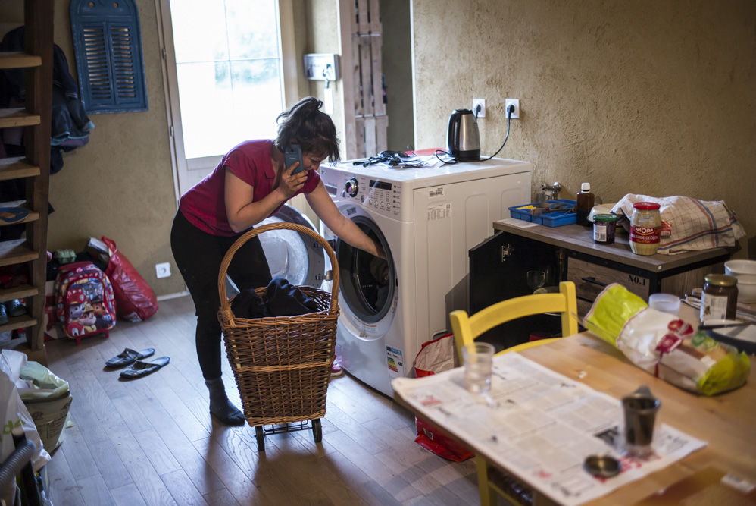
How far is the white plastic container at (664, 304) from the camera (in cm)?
157.8
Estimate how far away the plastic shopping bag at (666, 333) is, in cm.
135.9
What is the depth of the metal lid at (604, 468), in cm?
104.0
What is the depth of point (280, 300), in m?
2.389
